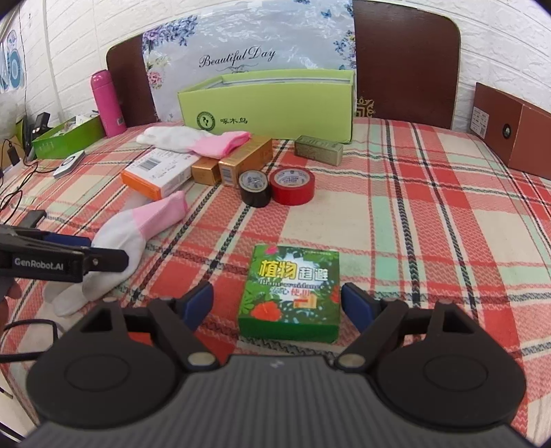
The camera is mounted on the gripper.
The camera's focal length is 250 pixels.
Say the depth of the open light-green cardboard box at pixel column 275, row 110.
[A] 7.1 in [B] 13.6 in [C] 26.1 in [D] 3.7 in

[B] 13.6 in

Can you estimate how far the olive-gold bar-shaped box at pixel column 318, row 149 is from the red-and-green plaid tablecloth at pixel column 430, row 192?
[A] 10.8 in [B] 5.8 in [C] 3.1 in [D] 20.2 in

[B] 5.8 in

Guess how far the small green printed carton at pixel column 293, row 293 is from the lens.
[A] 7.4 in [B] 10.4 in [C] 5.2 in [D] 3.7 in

[C] 5.2 in

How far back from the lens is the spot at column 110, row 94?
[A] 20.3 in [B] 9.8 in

[A] 20.3 in

